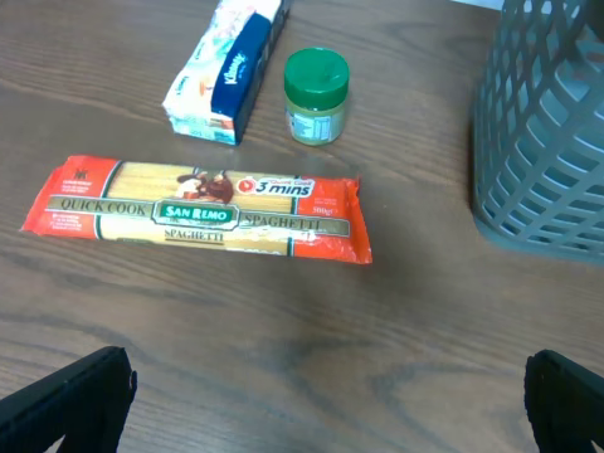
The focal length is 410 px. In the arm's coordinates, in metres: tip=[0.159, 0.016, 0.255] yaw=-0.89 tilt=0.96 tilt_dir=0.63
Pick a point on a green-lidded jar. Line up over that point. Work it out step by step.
Green-lidded jar: at (317, 69)
Spot straight below the gripper: (301, 427)
Offset right in the picture ≈ 0.003 m
Offset up in the picture ≈ 0.313 m
Picture right, in the arm's axes = (cos(yaw), sin(yaw)) = (cos(-0.89), sin(-0.89)) = (0.629, -0.777)
Picture up, in the arm's axes = (-sin(yaw), cos(yaw)) = (0.777, 0.629)
Move = offset right × picture right + offset up × picture up = 0.003 × (0.629, -0.777) + 0.313 × (0.777, 0.629) = (0.245, 0.195) m
New position = tip + move = (0.159, 0.016) + (0.245, 0.195) = (0.404, 0.211) m
Distance to move = √(0.245² + 0.195²) = 0.313 m
Already lined up (within 0.02 m)? 0.313 ≥ 0.02, so no
